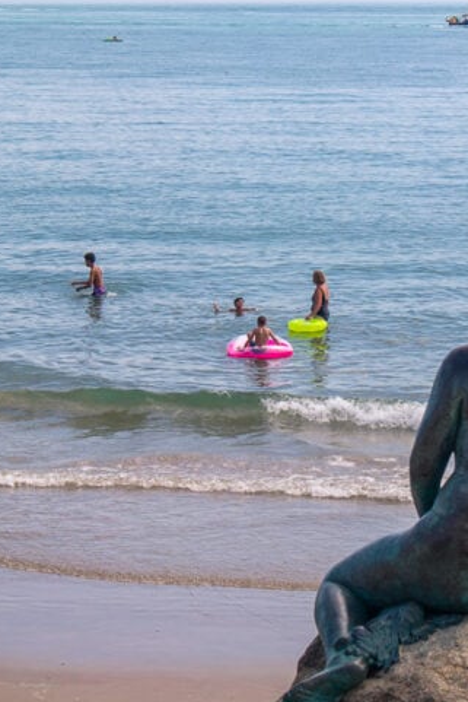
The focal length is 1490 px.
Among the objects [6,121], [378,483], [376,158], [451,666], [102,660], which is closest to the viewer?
[451,666]

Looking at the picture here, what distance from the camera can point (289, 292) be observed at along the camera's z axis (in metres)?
31.4

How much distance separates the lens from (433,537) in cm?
616

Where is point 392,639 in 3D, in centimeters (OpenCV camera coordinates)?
(64, 116, 612)

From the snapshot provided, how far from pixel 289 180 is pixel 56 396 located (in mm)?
24268

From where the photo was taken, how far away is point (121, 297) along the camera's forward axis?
30.9 metres

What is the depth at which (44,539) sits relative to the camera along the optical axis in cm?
1642

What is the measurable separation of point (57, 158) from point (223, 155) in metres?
5.81

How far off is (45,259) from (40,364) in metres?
9.56

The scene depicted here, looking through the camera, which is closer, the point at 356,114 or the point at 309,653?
the point at 309,653

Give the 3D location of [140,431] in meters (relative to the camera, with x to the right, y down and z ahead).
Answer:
(-1.33, 1.14, 21.71)

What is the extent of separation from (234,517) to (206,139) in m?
41.8

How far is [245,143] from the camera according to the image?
56292mm

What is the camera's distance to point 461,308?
95.8ft

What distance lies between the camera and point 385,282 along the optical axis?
31.9 m

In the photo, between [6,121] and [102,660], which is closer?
[102,660]

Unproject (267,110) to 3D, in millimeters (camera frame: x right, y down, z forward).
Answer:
(1578, -11417, 70346)

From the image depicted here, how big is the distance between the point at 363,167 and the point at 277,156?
4140 millimetres

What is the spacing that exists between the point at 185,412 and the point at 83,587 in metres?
7.97

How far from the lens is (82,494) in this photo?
60.1 feet

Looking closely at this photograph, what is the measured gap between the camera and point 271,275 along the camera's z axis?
33.2 meters

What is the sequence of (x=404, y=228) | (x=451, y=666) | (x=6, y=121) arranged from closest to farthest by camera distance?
(x=451, y=666), (x=404, y=228), (x=6, y=121)

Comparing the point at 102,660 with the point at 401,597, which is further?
the point at 102,660
